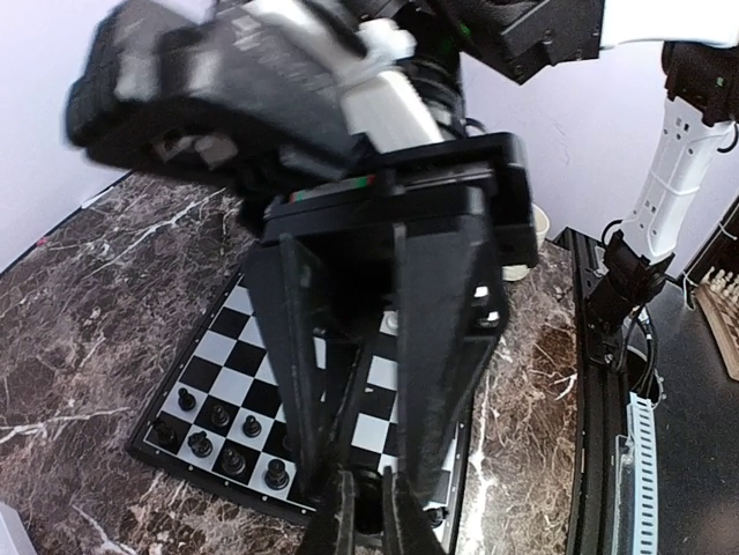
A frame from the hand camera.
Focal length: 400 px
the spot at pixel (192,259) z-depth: 44.8 cm.
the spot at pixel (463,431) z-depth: 33.7 cm.
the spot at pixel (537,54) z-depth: 13.9 cm.
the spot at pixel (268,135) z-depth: 6.7 cm.
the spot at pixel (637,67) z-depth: 44.9 cm.
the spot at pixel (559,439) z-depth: 36.0 cm.
